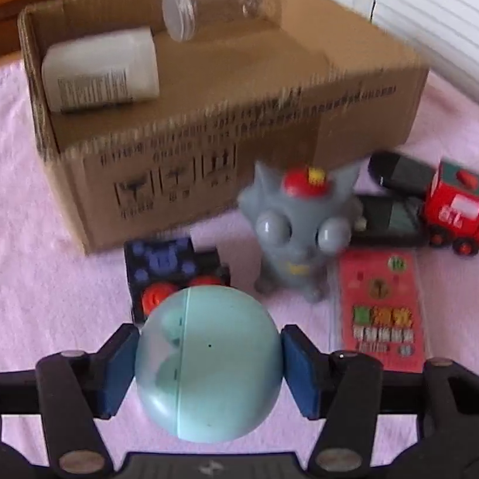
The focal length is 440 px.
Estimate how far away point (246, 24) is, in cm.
41.6
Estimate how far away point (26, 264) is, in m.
0.242
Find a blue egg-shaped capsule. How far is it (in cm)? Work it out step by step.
Pixel: (208, 364)
Edges: (134, 364), (282, 364)
Apparent size = 282 - 134 = 148 px
Actual size ≈ 4.6 cm
Distance = focal length × actual size / apparent size = 440 × 4.6 / 148 = 13.7 cm
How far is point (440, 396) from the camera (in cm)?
7.2
